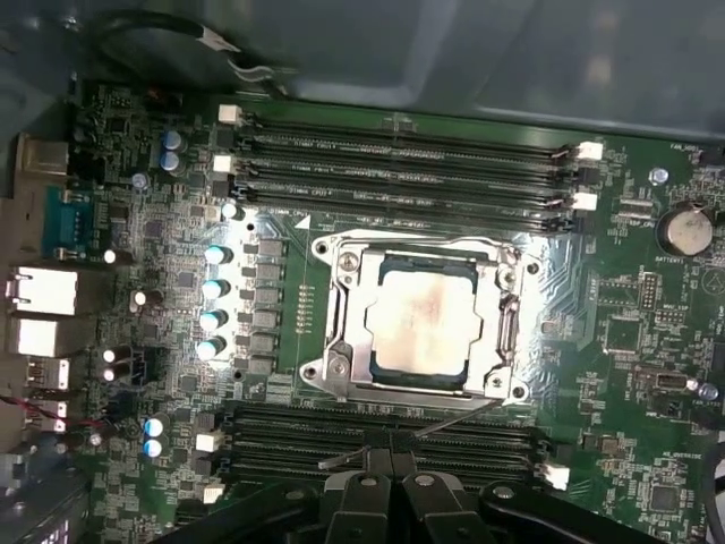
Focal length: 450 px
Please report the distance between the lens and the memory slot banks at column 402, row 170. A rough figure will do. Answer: ~0.20 m.
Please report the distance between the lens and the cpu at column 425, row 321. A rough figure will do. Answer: ~0.19 m.
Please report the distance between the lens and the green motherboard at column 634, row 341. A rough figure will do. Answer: ~0.20 m.
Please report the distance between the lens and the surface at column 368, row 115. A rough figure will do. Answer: ~0.20 m.
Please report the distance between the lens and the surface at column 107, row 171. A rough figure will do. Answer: ~0.20 m.
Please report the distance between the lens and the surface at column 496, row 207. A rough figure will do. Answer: ~0.20 m.
